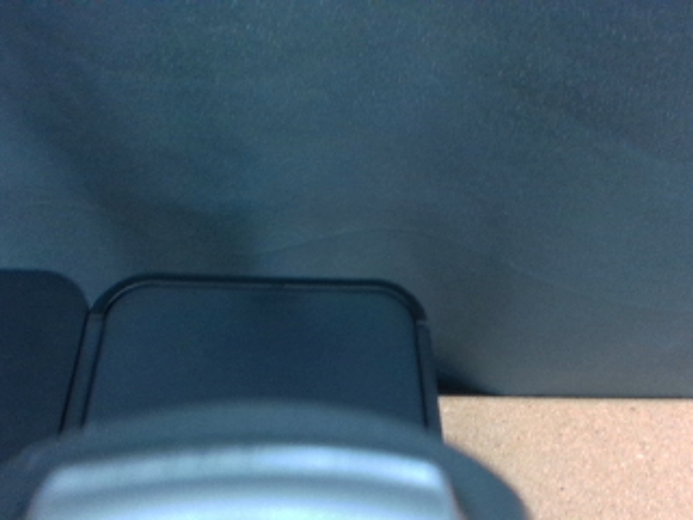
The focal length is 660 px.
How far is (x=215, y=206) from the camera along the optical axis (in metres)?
0.365

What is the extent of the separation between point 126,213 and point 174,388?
192 mm

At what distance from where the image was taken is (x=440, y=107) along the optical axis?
1.040 feet

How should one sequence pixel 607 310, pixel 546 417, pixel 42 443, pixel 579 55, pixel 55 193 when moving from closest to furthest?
pixel 42 443 < pixel 579 55 < pixel 55 193 < pixel 607 310 < pixel 546 417

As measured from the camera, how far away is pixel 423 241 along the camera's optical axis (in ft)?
1.359

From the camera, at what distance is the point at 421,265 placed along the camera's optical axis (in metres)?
0.438

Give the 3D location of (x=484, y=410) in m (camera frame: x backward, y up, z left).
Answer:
(-0.562, -0.128, -0.107)

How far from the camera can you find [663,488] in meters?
0.541

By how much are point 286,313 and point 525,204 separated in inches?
6.90

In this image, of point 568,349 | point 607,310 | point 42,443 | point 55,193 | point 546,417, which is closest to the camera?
point 42,443

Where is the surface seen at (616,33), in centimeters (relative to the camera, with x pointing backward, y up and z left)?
(-26.6, 9.0, -10.3)

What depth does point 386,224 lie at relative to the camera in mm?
399

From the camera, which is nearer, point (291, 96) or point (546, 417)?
point (291, 96)

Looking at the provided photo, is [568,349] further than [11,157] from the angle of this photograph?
Yes

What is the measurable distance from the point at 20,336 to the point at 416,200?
222 millimetres

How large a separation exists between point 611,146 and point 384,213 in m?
0.132

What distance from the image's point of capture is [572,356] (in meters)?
0.496

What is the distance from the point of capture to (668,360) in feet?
1.630

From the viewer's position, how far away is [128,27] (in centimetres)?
27.0

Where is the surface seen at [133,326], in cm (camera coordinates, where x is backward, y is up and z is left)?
(-23.0, -2.3, 7.7)

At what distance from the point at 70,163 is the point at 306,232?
0.133 metres

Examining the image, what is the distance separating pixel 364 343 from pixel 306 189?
0.145 metres

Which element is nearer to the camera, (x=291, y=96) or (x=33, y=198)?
(x=291, y=96)
